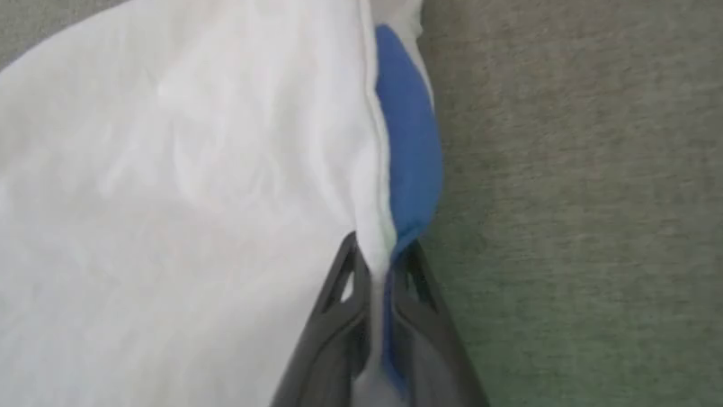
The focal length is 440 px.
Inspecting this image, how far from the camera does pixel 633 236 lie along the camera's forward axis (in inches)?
4.03

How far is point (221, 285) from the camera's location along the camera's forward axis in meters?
0.13

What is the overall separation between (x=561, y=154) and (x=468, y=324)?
4.9cm

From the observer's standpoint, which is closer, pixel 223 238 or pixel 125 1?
pixel 223 238

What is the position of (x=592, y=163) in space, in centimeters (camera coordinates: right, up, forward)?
(5.8, 1.0, 10.7)

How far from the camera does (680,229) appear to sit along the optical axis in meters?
0.10

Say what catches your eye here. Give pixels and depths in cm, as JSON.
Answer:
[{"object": "garment", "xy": [124, 225], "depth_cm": 14.2}]

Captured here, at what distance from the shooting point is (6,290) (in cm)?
15.5

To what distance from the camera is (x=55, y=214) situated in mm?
152

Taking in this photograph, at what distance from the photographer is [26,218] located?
15.6 cm

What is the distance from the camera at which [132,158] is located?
0.473ft

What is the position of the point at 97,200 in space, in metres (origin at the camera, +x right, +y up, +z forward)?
(-0.086, 0.001, 0.147)

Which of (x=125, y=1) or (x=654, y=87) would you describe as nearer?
(x=654, y=87)

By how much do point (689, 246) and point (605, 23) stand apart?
0.06m

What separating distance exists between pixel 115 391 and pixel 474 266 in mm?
111

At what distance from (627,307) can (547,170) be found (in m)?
0.04

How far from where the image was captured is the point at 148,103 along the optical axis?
14.5 centimetres
